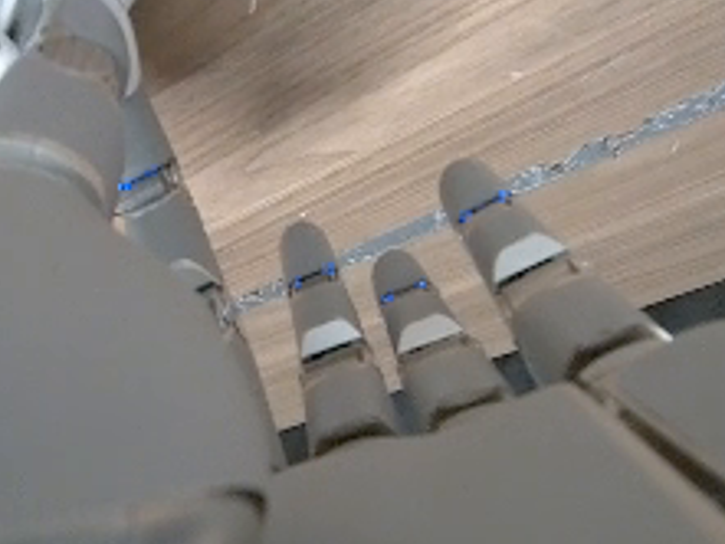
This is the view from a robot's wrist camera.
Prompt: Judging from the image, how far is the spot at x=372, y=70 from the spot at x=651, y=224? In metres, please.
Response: 0.230

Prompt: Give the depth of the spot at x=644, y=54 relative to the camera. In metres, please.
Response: 0.265

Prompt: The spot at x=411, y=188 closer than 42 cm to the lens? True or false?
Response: True.

